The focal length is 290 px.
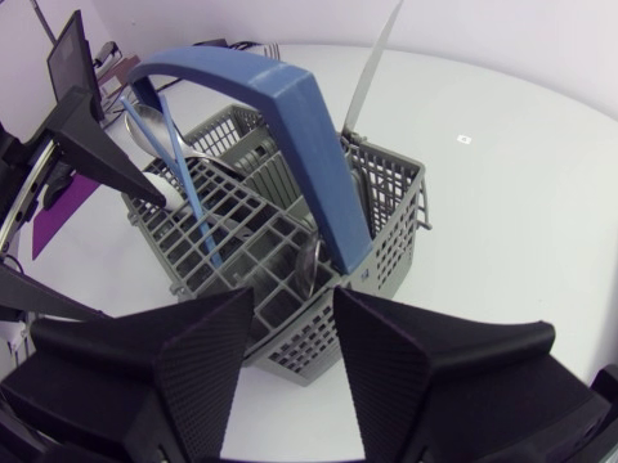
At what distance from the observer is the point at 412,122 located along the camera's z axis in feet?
1.231

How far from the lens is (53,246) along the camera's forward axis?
449 mm

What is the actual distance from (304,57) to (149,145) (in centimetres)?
57.8

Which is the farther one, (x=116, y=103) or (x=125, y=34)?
(x=125, y=34)

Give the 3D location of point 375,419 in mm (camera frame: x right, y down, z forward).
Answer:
(19, 52, 67)

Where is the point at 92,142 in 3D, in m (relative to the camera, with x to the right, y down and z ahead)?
(-0.116, -0.047, 0.120)

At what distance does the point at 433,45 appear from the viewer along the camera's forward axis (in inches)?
19.37

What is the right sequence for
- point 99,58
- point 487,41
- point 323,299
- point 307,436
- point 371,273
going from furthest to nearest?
point 99,58
point 487,41
point 307,436
point 371,273
point 323,299

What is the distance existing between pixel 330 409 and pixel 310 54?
28.41 inches

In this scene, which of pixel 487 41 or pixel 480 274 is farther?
pixel 487 41

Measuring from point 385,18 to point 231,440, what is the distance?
75.9cm

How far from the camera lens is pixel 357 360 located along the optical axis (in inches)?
3.30

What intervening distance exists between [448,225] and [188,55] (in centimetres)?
26.3

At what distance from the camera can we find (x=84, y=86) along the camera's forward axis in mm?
626

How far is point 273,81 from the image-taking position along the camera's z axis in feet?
0.246

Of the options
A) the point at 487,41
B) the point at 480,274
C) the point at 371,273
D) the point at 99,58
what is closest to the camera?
the point at 371,273

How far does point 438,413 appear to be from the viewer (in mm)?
41

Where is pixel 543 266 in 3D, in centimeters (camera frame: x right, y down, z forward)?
(22.3, 3.7, 21.1)

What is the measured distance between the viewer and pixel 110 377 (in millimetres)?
34

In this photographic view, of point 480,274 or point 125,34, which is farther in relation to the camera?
point 125,34

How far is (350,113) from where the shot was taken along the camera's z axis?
0.555ft

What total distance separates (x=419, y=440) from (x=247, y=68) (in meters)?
0.107

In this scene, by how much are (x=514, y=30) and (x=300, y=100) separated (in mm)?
568
